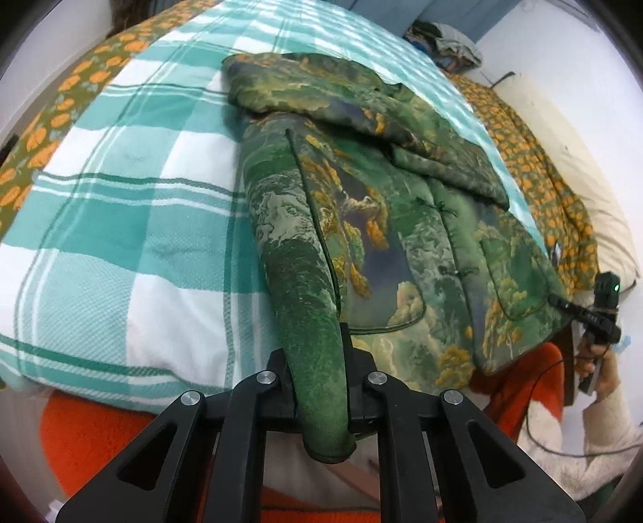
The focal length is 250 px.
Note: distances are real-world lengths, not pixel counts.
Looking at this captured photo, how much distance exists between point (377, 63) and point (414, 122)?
443 millimetres

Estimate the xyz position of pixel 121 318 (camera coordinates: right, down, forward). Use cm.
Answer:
(-13.3, 3.5, 12.5)

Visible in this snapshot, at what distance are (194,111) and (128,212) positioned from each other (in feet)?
0.479

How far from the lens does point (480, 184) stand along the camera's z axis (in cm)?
36.9

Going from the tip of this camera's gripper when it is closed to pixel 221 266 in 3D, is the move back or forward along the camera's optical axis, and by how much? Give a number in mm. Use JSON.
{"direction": "forward", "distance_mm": 48}

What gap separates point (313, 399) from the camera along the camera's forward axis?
0.249ft

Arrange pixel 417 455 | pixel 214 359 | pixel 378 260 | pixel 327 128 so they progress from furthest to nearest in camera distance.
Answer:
pixel 327 128
pixel 378 260
pixel 214 359
pixel 417 455

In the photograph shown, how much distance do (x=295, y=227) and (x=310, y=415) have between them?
8.8 cm

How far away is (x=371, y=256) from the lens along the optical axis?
0.672 feet

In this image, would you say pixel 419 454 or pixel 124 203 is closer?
pixel 419 454

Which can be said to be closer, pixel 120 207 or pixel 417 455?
pixel 417 455

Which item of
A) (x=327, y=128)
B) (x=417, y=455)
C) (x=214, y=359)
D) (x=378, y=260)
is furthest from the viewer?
(x=327, y=128)

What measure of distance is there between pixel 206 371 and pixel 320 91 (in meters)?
0.320

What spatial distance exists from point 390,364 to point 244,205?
0.180 m

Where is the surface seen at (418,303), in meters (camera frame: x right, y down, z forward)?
(0.091, 0.034, 0.213)

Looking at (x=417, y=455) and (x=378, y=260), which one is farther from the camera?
(x=378, y=260)

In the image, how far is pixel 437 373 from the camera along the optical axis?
0.644ft

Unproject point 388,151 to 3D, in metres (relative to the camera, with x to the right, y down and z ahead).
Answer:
(0.091, -0.153, 0.299)

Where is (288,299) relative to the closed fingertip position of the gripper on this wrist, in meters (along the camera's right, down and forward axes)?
(-0.013, -0.021, -0.026)

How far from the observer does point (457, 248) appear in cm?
27.8

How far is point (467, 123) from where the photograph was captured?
76.2cm

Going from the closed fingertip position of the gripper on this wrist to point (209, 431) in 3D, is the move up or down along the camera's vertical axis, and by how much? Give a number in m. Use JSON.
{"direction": "down", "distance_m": 0.020}

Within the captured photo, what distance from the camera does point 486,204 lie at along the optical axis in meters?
0.383

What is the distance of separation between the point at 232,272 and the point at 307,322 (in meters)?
0.105

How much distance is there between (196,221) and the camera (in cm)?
18.6

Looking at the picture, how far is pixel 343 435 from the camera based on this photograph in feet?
0.232

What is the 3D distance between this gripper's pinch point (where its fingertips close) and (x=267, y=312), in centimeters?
6.3
